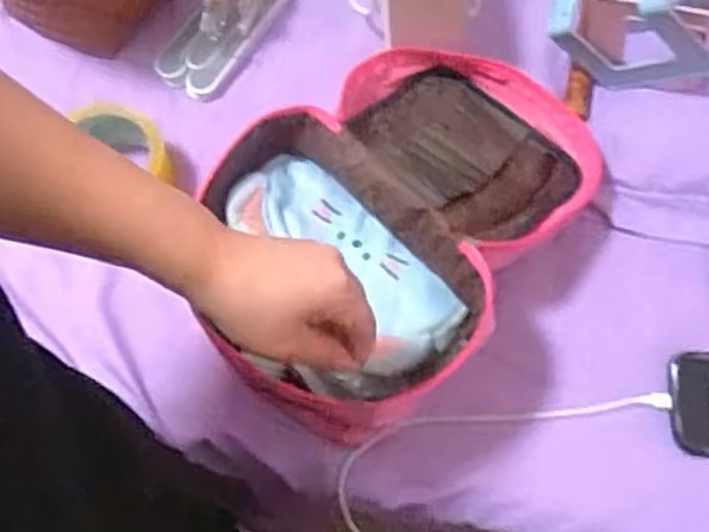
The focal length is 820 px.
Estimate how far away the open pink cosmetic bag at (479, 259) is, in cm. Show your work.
Edge pixels: (516, 67), (261, 397)
Real size ≈ 35.1 cm
Apparent size = sqrt((516 - 261)^2 + (397 - 67)^2) = 417 px
Depth = focal length * real size / apparent size = 820 * 35.1 / 417 = 69.0 cm
